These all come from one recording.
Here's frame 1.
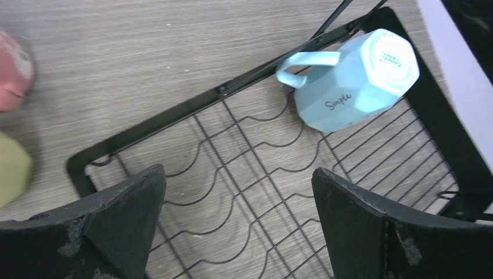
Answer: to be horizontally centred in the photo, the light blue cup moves left.
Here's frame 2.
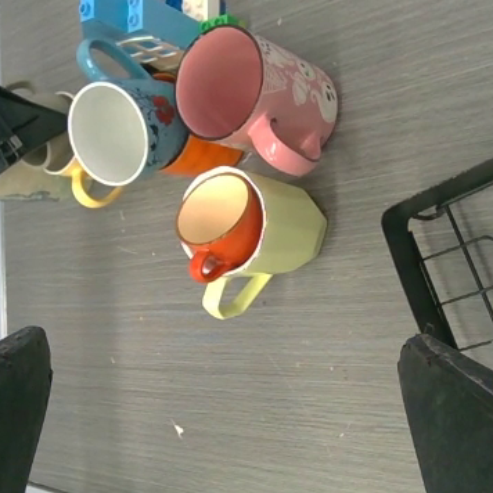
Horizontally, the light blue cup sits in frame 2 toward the left.
